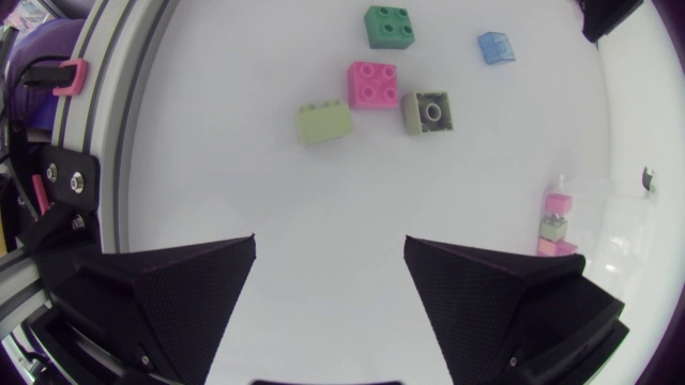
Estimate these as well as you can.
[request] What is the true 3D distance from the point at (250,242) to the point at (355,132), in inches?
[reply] 4.3 in
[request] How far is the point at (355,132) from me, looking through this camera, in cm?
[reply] 17.4 cm
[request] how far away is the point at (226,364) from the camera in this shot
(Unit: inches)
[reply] 6.8 in
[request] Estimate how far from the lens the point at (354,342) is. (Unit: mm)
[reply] 194 mm
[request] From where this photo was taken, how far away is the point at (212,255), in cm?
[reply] 6.7 cm
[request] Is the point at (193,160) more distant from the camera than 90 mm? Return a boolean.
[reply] true
